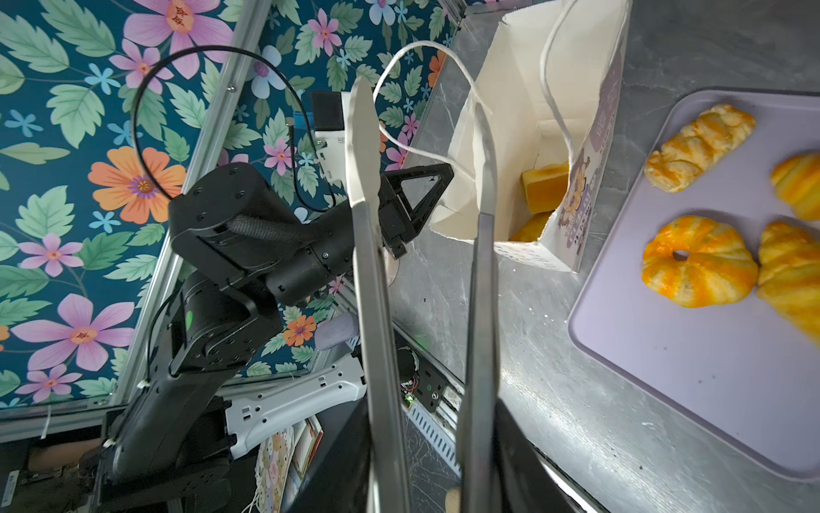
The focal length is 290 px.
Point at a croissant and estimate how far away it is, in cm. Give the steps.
Position in the image: (707, 140)
Opposite edges: (684, 127), (714, 165)
Span in pixels = √((714 − 684)² + (165 − 127)²) = 48 px
Actual span ≈ 5.9 cm
Distance from the camera = focal length × actual span / span in pixels = 290 × 5.9 / 48 = 35.6 cm
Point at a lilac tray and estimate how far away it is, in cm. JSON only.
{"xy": [724, 362], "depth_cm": 34.8}
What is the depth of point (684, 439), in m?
0.359
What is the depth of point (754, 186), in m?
0.357
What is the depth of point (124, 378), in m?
0.528
